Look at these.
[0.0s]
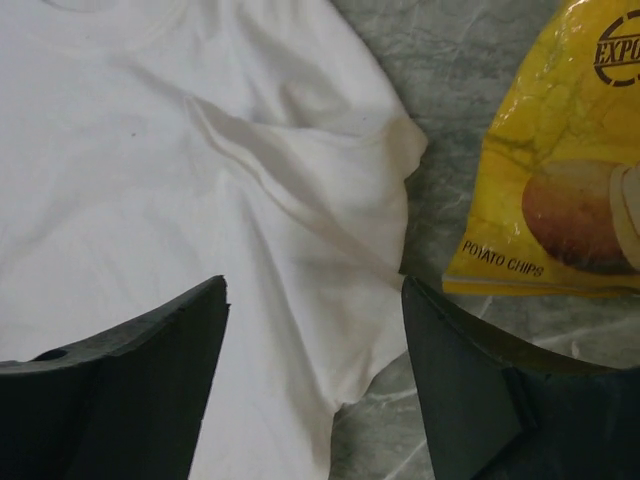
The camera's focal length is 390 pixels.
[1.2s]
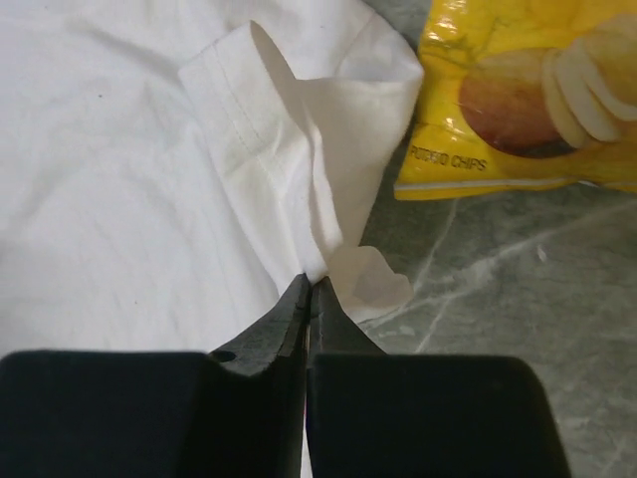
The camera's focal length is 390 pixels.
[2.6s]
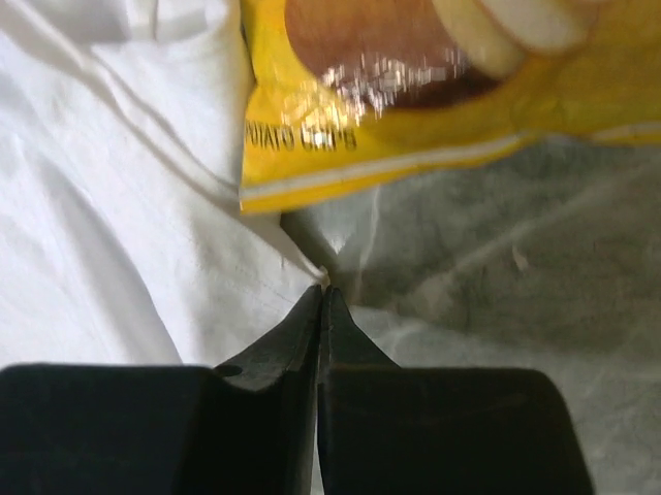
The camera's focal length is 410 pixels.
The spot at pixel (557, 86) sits 73 mm from the camera.
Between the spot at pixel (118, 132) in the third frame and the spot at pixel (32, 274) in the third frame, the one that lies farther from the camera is the spot at pixel (32, 274) in the third frame.
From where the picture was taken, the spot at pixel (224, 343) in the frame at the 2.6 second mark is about 176 mm away.
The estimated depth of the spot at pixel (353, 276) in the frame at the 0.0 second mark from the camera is 192 mm.
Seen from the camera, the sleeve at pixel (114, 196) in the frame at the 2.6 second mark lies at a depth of 169 mm.
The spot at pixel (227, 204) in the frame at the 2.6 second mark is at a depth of 155 mm.
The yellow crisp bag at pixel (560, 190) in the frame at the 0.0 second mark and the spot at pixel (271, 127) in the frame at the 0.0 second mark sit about 125 mm from each other.
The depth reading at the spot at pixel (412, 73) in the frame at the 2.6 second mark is 78 mm.
